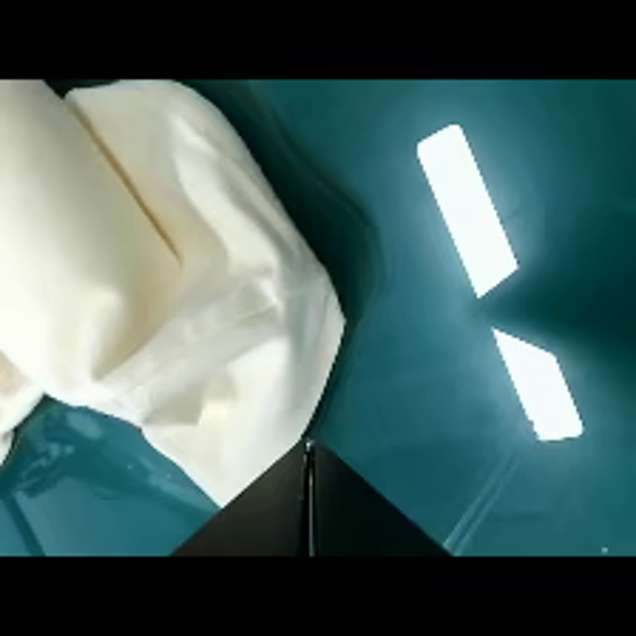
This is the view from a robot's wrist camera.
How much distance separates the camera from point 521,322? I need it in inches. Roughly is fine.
Looks like 7 in.
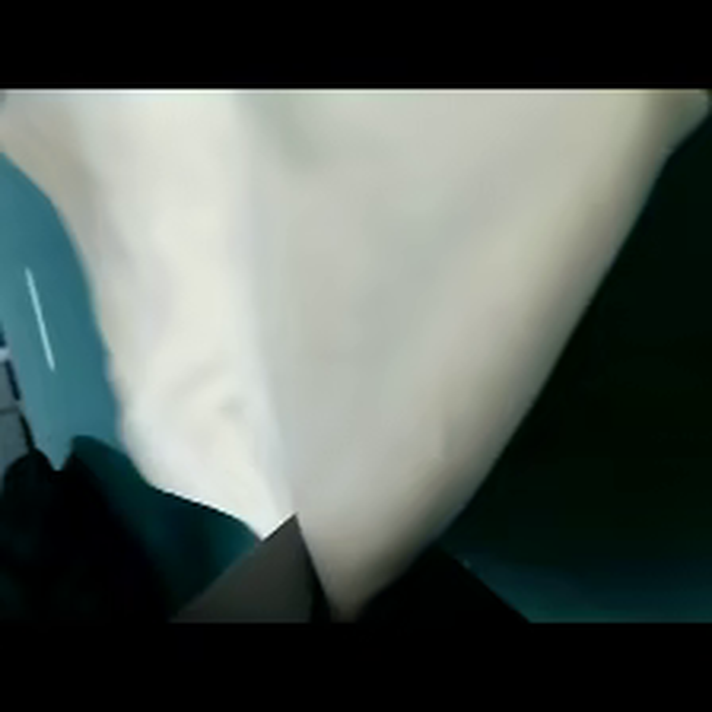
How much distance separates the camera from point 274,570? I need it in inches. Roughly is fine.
Looks like 5 in.
